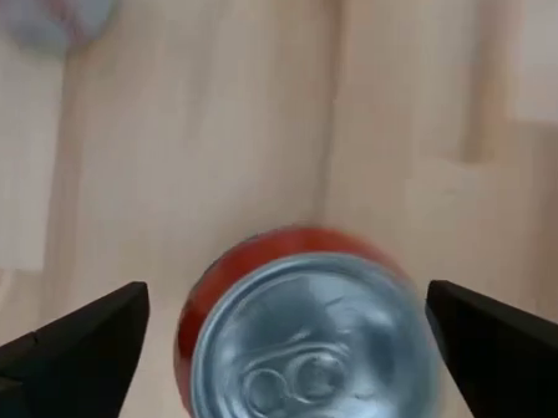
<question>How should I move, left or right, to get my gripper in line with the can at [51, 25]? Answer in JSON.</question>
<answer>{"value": "left"}</answer>
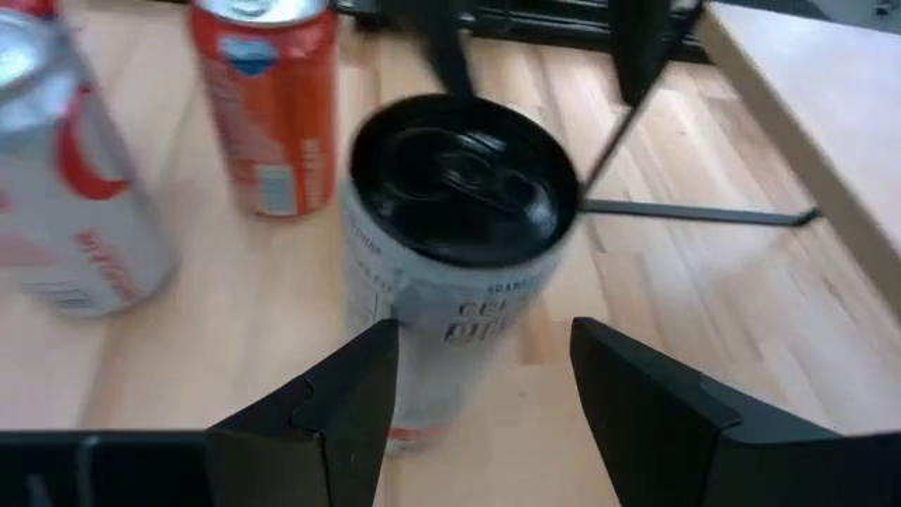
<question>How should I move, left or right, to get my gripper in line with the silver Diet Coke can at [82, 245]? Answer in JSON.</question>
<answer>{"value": "left"}</answer>
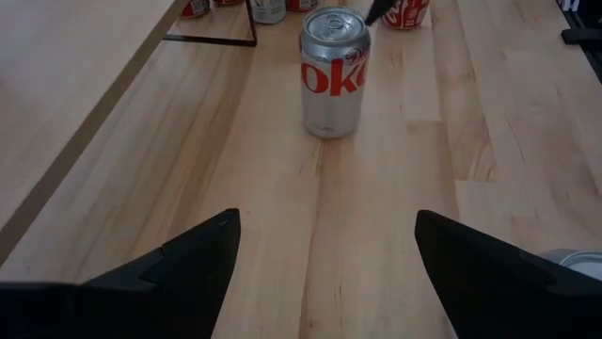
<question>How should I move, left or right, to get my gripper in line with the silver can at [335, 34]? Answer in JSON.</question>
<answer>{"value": "right"}</answer>
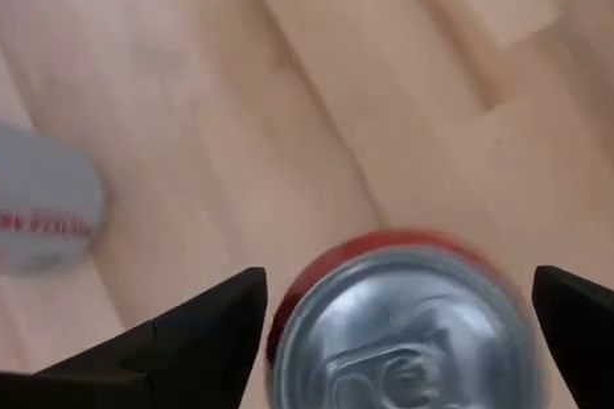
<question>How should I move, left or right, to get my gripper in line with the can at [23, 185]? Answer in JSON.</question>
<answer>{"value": "left"}</answer>
